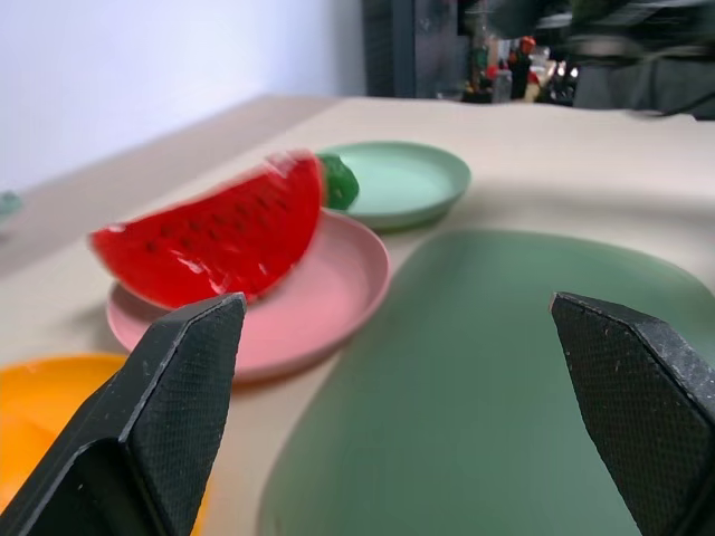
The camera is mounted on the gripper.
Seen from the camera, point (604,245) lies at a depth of 351 mm.
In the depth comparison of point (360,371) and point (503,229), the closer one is point (360,371).
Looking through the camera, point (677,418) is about 62 mm away.
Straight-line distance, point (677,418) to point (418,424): 171 mm.
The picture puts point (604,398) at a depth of 80 mm.
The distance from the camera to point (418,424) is 222 mm.
